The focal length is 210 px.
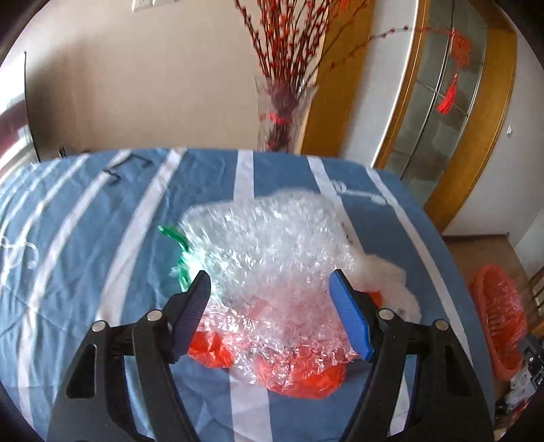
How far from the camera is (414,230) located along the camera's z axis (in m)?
0.291

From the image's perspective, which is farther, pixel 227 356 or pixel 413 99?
pixel 413 99

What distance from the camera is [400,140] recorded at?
107.7 cm

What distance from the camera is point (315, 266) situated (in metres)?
0.141

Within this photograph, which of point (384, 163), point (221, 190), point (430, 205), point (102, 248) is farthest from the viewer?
point (430, 205)

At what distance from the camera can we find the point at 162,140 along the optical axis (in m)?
0.720

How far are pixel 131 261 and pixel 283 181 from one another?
24.3 cm

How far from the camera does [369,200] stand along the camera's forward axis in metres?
0.328

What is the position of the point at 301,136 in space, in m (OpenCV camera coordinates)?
(0.119, -0.332, 0.752)

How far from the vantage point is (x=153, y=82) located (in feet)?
1.780

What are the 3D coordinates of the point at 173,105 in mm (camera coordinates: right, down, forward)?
(-358, -432, 627)

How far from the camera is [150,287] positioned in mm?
172

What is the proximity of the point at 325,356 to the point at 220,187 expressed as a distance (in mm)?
251

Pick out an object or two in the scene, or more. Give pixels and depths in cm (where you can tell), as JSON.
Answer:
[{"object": "blue striped tablecloth", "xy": [85, 238]}, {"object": "green scrap", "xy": [172, 232], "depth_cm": 16.4}, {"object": "floor", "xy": [474, 255]}]

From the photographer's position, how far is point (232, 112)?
681 millimetres

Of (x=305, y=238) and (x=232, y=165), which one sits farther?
(x=232, y=165)

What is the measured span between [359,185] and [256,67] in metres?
0.542

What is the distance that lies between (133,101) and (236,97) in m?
0.413
